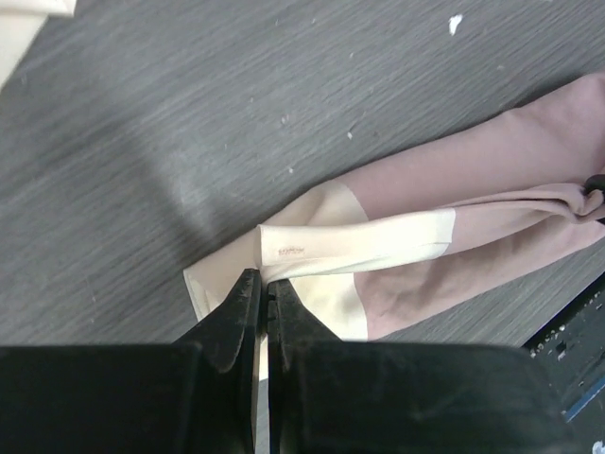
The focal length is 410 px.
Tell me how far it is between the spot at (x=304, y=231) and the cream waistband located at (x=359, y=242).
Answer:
0.022 m
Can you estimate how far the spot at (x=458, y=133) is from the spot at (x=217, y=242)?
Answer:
0.137 m
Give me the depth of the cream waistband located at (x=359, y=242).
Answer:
0.152 m
